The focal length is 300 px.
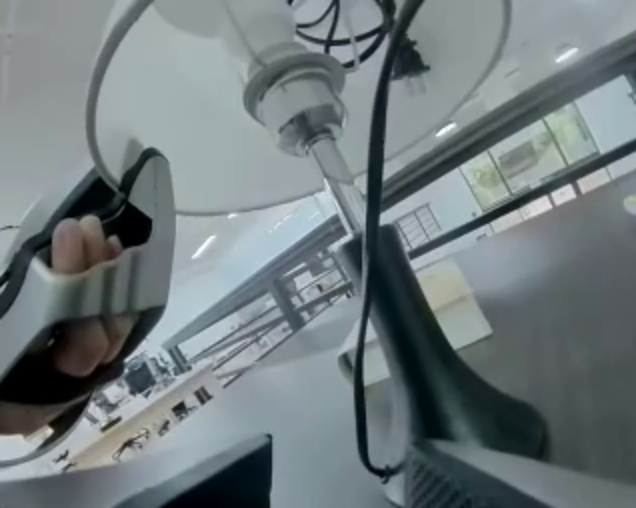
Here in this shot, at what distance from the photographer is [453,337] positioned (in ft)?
0.877

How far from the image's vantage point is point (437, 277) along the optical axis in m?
0.381

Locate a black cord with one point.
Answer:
(367, 273)

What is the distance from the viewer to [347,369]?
313 millimetres

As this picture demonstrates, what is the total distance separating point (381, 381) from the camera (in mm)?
299

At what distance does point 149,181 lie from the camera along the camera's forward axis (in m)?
0.136

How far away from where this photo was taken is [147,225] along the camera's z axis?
136 millimetres

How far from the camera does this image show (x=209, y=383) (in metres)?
1.537
